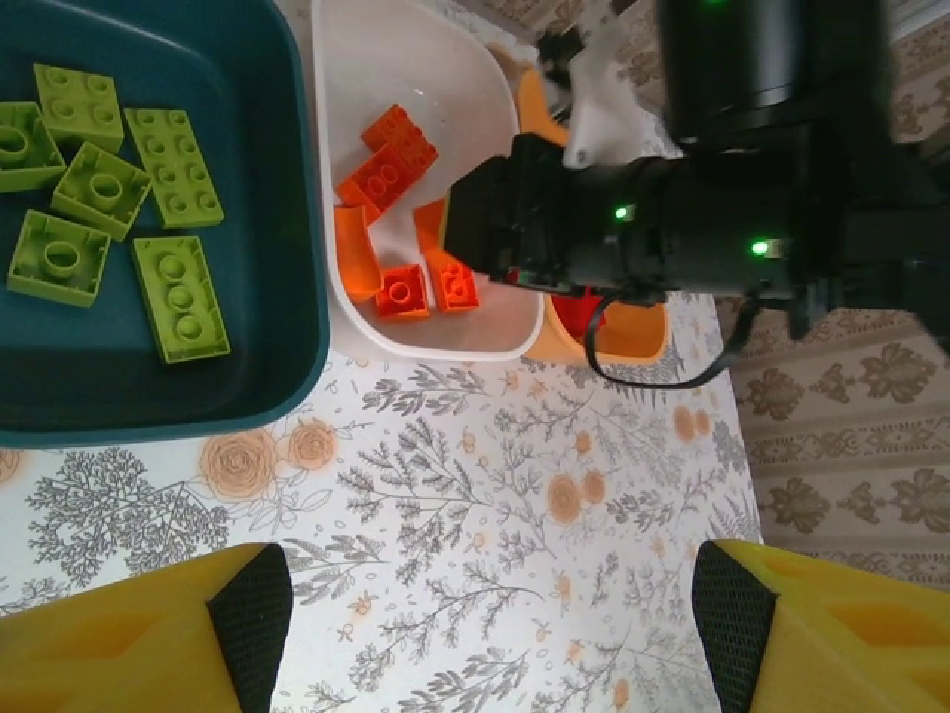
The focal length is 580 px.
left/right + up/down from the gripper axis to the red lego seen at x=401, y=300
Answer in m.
Go 0.053 meters left and 0.058 meters down.
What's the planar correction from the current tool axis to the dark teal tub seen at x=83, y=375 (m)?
Go 0.185 meters left and 0.051 meters down.
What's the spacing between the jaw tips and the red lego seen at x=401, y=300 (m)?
My estimate: 0.291 meters.
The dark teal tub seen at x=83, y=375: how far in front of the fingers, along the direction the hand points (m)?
Roughly 0.164 meters.
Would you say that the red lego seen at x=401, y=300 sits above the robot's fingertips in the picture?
Yes.
